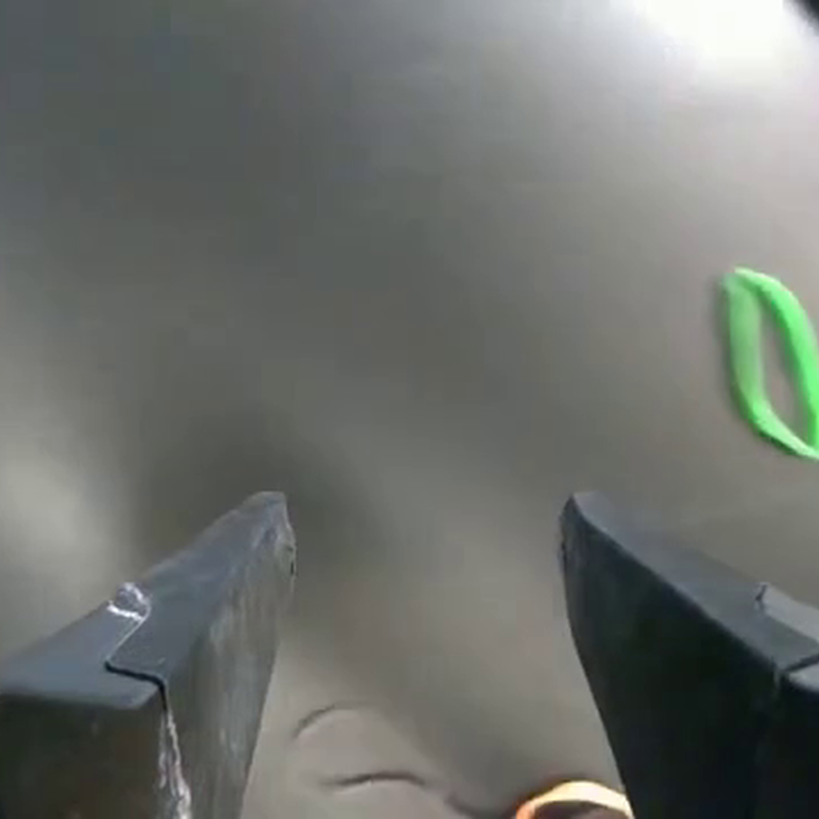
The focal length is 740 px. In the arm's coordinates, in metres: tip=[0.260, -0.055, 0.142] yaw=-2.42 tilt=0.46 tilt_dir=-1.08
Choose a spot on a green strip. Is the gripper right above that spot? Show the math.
Green strip: pixel (758, 294)
Spot straight below the gripper: (350, 499)
Offset right in the picture ≈ 0.165 m
Offset up in the picture ≈ 0.081 m
Picture right, in the arm's axes = (cos(yaw), sin(yaw)) = (cos(-2.42), sin(-2.42)) = (-0.751, -0.661)
Picture up, in the arm's axes = (-sin(yaw), cos(yaw)) = (0.661, -0.751)
Move = offset right * picture right + offset up * picture up = 0.165 * (-0.751, -0.661) + 0.081 * (0.661, -0.751) = (-0.070, -0.170) m
Target = tip + move = (0.260, -0.055) + (-0.070, -0.170) = (0.190, -0.225) m
Length of the move = sqrt((-0.070)^2 + (-0.170)^2) = 0.184 m
Lined up (within 0.02 m)? 0.184 >= 0.02, so no
